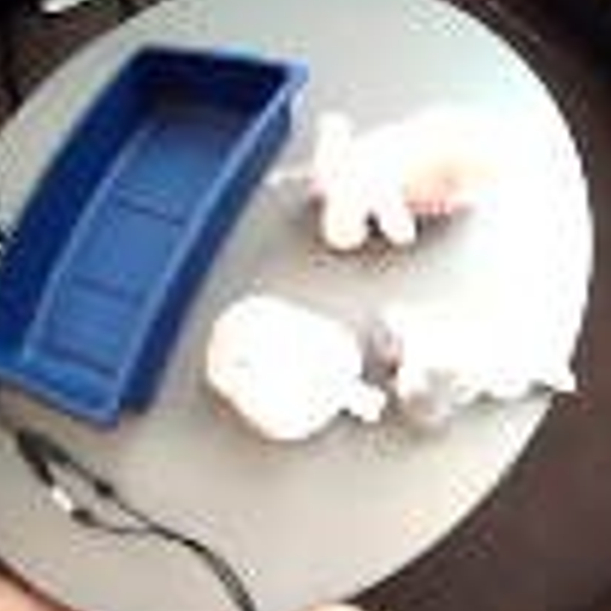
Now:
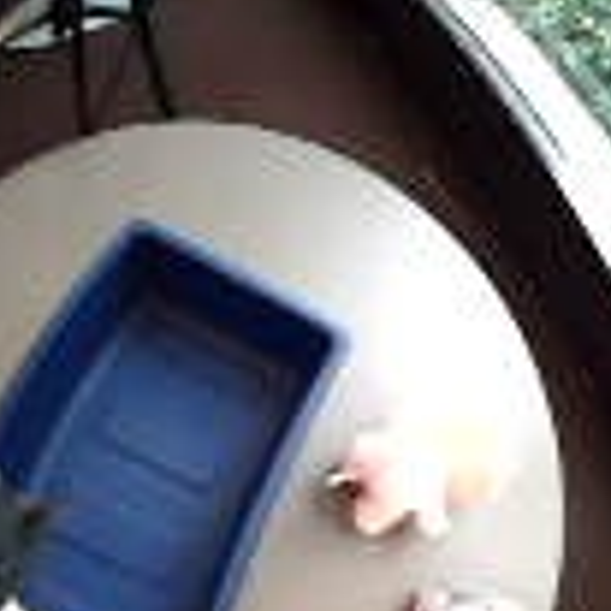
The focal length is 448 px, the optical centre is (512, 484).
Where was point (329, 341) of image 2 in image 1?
[282, 76]
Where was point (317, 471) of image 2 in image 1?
[289, 194]
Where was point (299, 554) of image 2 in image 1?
[274, 273]
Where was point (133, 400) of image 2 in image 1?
[150, 174]
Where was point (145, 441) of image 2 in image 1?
[155, 199]
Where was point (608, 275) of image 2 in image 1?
out of view
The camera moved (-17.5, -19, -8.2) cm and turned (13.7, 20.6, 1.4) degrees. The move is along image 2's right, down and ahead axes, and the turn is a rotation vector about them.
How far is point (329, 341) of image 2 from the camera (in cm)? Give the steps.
Match in image 1: (282, 76)
Lens distortion: too large to triangulate
Depth by eye: about 38.2 cm
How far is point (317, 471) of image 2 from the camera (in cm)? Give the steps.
Match in image 1: (289, 194)
Lens distortion: too large to triangulate
Depth by eye: about 43.4 cm
